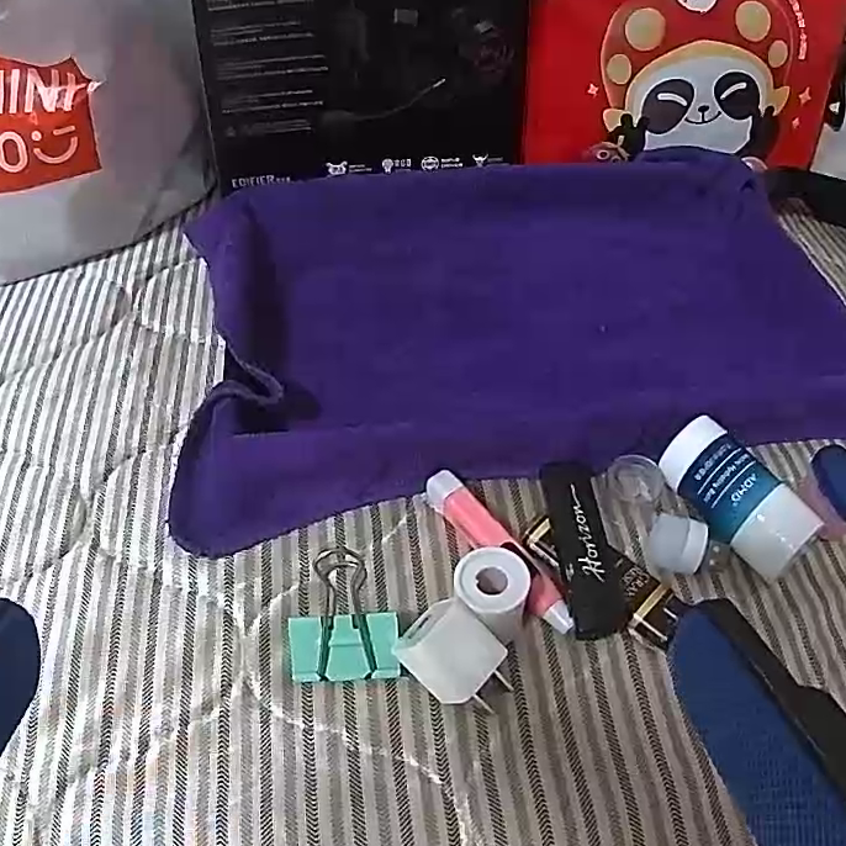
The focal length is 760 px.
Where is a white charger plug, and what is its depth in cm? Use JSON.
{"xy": [454, 651], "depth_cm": 24.9}
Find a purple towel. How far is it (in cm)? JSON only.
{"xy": [532, 308], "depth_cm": 40.7}
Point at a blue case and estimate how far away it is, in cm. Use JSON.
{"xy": [840, 487], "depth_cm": 27.8}
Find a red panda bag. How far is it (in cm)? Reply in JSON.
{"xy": [692, 0], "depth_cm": 39.9}
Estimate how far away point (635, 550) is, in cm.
30.3
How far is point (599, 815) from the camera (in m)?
0.225
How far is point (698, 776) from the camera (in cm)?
23.0
